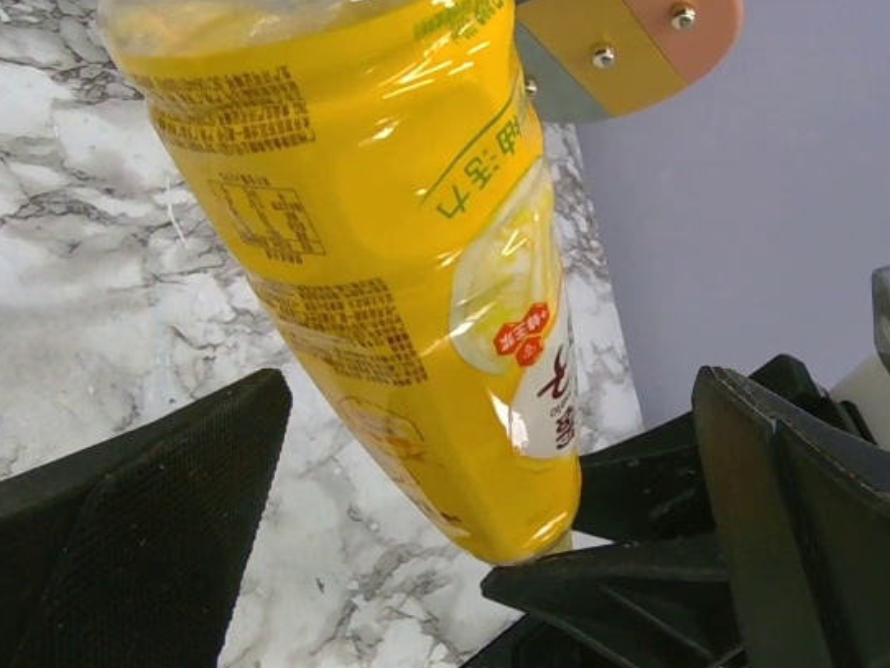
> What's the fingertip-to-target distance if the target is the yellow bottle?
A) 3.7 centimeters
B) 8.0 centimeters
C) 1.7 centimeters
B)
